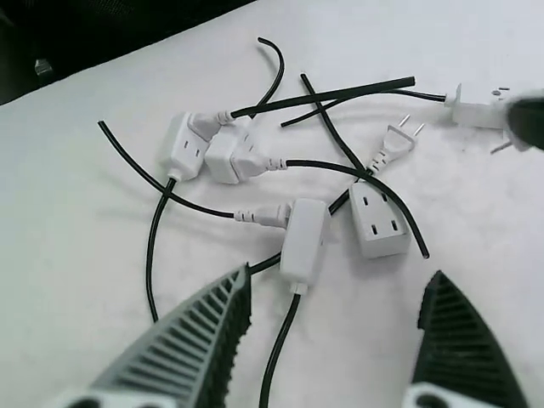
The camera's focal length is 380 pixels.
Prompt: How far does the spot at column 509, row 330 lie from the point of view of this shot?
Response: 20.2 cm.

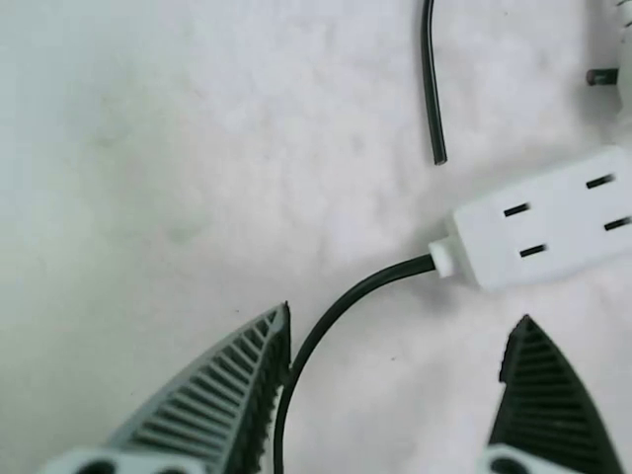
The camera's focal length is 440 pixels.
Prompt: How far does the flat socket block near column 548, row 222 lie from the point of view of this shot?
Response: 12.2 cm.

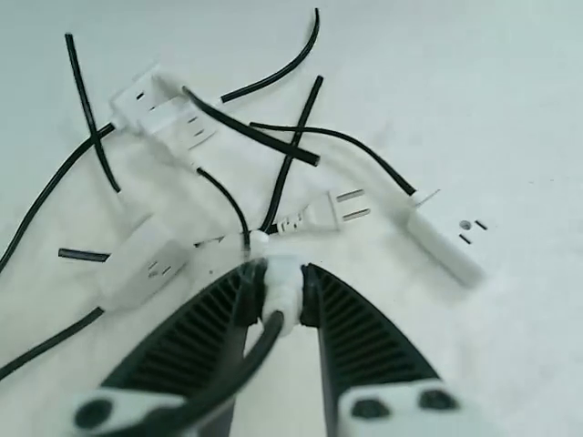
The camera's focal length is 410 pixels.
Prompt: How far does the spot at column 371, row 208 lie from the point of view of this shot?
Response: 24.1 cm.

